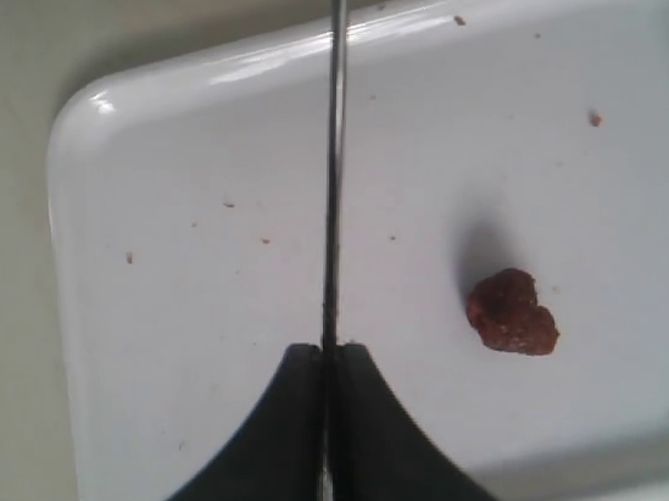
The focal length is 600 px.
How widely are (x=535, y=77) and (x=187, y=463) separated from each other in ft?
0.643

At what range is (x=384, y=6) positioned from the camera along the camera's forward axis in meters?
0.239

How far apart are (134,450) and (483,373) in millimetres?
130

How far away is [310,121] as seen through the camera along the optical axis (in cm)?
24.0

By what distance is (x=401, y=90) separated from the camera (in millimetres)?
238

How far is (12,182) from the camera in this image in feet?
0.822

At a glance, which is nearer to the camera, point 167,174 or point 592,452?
point 592,452

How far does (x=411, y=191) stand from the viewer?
23.0cm

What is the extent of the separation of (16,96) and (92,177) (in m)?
0.054

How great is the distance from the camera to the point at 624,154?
0.736 ft

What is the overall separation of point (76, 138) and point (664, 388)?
0.240 m

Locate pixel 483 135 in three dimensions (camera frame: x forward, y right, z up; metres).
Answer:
(0.231, 0.057, 0.044)

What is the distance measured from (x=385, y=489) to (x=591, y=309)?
167 millimetres

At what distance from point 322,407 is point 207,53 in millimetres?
188

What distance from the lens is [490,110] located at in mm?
233

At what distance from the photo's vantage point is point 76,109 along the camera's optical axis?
24.7 cm

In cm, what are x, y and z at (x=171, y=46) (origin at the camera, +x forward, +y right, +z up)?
(25.2, -7.0, 8.7)

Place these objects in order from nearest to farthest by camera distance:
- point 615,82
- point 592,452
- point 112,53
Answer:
1. point 592,452
2. point 615,82
3. point 112,53

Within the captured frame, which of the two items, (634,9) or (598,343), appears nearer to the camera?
(598,343)

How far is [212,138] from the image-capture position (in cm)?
24.3

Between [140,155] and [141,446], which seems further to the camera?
[140,155]

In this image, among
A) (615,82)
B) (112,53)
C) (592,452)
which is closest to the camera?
(592,452)

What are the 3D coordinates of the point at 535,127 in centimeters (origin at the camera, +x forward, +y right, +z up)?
(23.0, 7.7, 4.7)
